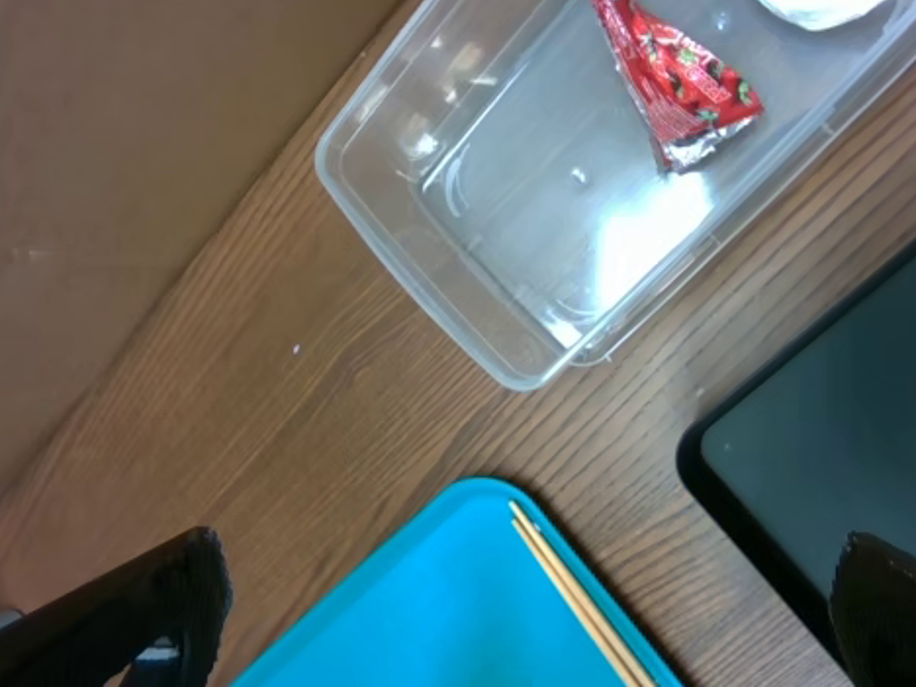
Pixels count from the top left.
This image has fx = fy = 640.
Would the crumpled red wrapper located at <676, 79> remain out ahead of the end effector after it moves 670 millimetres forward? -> No
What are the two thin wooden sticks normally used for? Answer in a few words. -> Picking up and eating food
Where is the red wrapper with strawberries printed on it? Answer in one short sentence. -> It is inside the clear plastic container.
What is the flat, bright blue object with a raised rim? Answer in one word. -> Tray
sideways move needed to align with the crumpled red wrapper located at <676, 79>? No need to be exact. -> 86 millimetres right
